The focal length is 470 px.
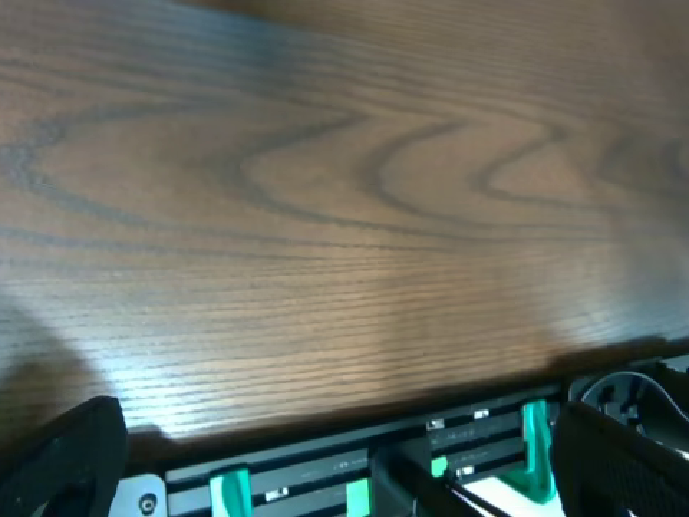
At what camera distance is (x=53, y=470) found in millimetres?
72

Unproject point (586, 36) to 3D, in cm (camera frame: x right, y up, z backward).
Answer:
(20.7, 19.0, -40.0)

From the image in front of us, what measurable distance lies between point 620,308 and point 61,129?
46.1 centimetres

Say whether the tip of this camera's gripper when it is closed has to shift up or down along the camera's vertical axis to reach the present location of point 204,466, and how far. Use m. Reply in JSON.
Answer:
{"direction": "down", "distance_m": 0.084}

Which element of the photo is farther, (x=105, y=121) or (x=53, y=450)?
(x=105, y=121)

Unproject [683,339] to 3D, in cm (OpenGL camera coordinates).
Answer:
(34.2, -8.2, -47.2)

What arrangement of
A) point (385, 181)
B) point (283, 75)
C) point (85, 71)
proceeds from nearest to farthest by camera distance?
point (85, 71), point (283, 75), point (385, 181)

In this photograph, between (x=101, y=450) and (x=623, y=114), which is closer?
(x=101, y=450)

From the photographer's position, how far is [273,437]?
0.984 ft

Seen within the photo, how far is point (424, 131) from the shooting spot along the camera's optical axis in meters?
0.339

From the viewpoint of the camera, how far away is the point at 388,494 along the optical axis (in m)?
0.294

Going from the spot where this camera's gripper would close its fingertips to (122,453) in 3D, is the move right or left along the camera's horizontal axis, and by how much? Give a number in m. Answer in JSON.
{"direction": "left", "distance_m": 0.044}

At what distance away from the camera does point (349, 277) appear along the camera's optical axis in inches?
12.56

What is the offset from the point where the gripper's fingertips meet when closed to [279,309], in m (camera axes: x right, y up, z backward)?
(-0.039, 0.001, -0.204)

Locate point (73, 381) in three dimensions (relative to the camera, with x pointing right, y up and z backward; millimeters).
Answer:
(-150, -68, -253)

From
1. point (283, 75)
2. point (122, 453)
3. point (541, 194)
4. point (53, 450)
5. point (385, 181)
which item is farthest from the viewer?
point (541, 194)

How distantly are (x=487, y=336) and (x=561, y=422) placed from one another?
28.6cm

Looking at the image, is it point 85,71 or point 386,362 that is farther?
point 386,362

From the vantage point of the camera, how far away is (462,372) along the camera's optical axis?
1.183ft

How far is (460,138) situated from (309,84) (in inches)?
4.81

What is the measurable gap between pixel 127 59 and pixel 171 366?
7.00 inches

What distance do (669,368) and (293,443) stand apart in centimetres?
32.4

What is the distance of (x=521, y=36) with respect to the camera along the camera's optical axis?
37.1cm

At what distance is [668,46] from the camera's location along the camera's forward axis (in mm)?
444

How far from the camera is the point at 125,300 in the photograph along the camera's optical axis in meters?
0.262

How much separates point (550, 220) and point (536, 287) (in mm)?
58

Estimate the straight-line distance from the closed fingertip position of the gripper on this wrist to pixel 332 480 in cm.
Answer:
22.9
